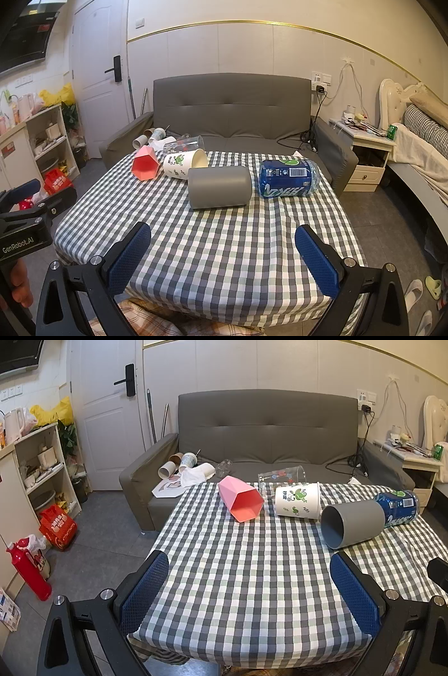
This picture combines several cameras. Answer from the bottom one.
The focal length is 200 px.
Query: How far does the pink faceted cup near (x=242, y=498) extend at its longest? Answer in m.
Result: 0.106 meters
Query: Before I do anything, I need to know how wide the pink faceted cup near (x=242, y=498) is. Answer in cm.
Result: 6.2 centimeters
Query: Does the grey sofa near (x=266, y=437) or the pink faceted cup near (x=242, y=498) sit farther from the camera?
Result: the grey sofa
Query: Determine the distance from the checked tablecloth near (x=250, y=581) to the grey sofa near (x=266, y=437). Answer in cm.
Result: 102.6 centimeters
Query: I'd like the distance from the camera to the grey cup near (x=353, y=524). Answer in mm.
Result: 262 millimeters
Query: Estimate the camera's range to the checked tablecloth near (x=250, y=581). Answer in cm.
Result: 25.0 centimeters
